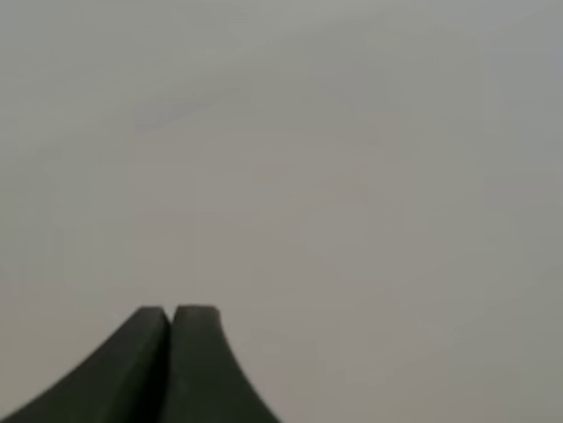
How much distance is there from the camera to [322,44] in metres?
0.272

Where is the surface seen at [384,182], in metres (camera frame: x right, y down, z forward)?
(0.044, -0.013, 0.306)

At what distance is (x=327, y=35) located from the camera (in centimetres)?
26.9

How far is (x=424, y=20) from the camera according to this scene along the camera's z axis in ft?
0.862

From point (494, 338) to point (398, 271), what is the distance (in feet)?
0.204

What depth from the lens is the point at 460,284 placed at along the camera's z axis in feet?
1.096

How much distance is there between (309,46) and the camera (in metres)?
0.273

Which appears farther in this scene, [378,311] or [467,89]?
[378,311]

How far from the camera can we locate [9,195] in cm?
32.8

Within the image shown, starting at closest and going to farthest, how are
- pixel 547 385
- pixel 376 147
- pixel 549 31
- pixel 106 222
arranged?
pixel 549 31 → pixel 376 147 → pixel 106 222 → pixel 547 385

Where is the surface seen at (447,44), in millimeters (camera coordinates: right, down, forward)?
(64, -64, 268)

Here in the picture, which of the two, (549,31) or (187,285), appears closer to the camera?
(549,31)

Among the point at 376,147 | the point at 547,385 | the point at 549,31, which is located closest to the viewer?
the point at 549,31

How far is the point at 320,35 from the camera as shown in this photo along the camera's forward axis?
26.9 cm

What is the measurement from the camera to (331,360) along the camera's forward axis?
14.60 inches

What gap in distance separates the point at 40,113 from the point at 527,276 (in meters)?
0.230

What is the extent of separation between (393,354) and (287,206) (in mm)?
103

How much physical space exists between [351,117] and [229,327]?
134 millimetres

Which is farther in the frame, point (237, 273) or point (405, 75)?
point (237, 273)

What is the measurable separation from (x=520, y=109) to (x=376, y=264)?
97 mm

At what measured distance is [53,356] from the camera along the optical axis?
390mm

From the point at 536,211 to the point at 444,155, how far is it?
50 mm

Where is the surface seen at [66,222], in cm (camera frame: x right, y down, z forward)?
(-10.3, 0.5, 33.4)
